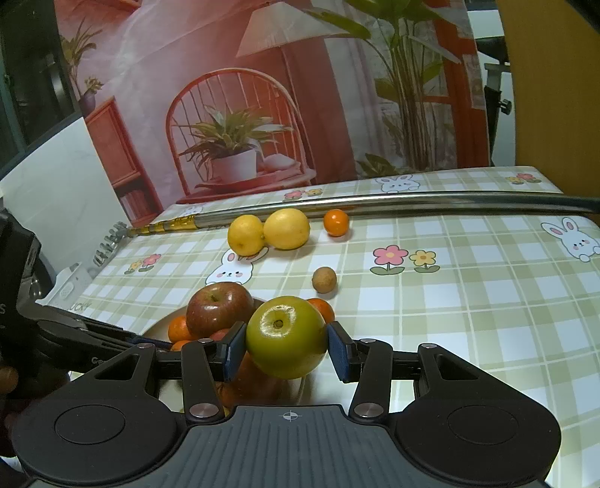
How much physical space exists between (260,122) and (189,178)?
0.990ft

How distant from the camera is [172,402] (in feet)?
0.700

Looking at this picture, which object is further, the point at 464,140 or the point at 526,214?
the point at 464,140

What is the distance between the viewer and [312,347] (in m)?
0.122

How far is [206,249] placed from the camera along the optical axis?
46.1 centimetres

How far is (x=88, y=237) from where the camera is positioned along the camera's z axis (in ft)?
4.021

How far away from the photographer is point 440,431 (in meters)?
0.045

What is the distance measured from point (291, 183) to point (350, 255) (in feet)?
1.650

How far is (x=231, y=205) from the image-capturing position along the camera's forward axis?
603 mm

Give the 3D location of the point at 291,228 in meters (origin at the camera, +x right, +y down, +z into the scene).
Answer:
(0.006, -0.043, 0.360)

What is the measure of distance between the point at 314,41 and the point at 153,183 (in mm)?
681

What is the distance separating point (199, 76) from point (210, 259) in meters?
0.555

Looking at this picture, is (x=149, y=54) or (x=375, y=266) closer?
(x=375, y=266)

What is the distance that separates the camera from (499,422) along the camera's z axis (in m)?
0.042

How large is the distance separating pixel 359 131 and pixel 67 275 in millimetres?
1419

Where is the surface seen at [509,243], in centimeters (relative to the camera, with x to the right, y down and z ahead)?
(27.0, -2.3, 26.3)

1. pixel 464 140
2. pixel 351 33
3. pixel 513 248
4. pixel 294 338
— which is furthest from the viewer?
pixel 464 140

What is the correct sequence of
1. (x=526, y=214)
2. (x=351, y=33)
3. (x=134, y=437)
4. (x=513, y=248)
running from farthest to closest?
(x=351, y=33) → (x=526, y=214) → (x=513, y=248) → (x=134, y=437)

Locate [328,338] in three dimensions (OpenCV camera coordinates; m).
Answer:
(0.019, 0.036, 0.127)

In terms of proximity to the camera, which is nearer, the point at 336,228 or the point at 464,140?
the point at 336,228

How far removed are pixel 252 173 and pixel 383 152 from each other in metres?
0.376

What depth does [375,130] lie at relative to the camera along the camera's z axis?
0.643 meters

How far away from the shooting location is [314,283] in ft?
0.965
